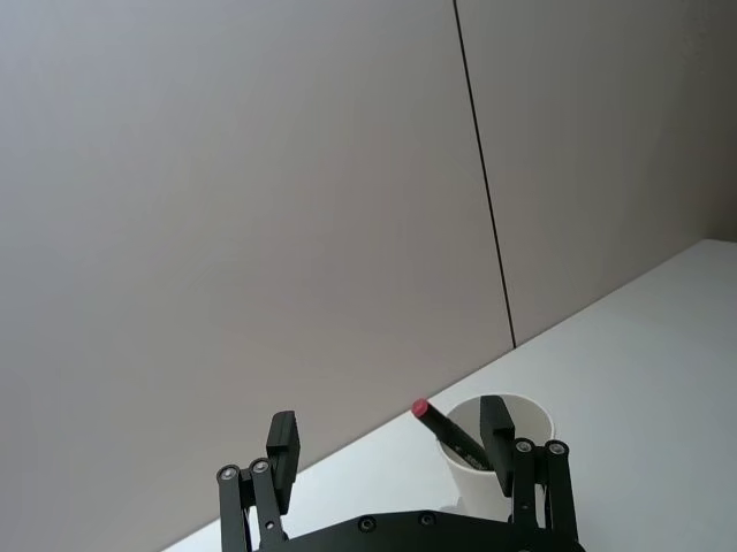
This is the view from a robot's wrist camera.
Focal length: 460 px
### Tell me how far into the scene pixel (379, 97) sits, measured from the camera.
About 49.0 centimetres.

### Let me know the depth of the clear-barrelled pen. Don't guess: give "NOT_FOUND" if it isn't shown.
NOT_FOUND

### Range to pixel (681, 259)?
About 75.8 centimetres.

